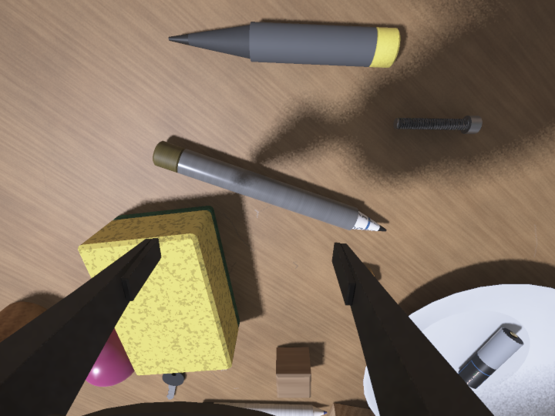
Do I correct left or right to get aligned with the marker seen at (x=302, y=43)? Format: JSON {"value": "right"}
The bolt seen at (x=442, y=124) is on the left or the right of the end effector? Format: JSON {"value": "right"}
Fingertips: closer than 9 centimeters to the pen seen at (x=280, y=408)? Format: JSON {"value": false}
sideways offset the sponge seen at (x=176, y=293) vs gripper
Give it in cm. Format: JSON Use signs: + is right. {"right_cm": -4.3}
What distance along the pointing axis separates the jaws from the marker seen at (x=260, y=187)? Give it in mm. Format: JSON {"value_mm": 51}
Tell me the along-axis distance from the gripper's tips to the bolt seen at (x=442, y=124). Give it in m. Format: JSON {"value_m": 0.057}
